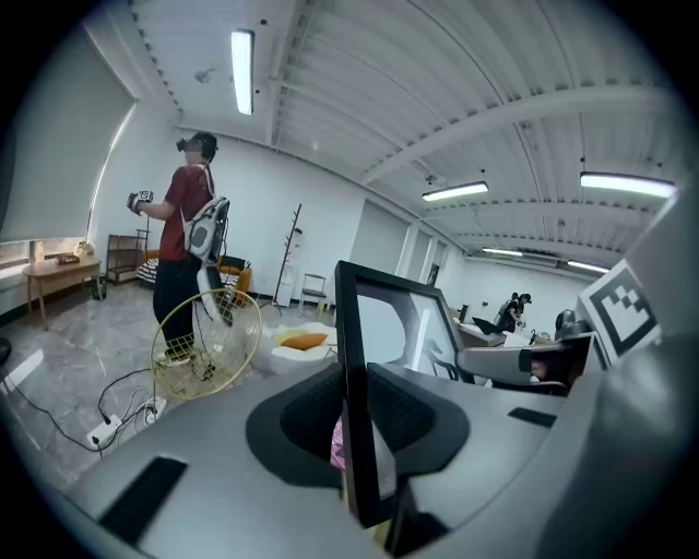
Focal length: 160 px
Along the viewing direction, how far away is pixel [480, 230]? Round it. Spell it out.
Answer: three hundred sixty-eight centimetres
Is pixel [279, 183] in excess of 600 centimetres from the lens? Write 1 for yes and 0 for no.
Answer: 0
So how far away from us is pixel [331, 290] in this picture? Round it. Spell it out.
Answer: three hundred thirty-eight centimetres
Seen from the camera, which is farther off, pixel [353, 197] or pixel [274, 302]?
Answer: pixel [353, 197]
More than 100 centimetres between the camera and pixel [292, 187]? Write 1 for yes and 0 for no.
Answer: 1
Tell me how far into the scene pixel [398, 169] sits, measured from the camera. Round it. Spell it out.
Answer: two hundred fifty-eight centimetres
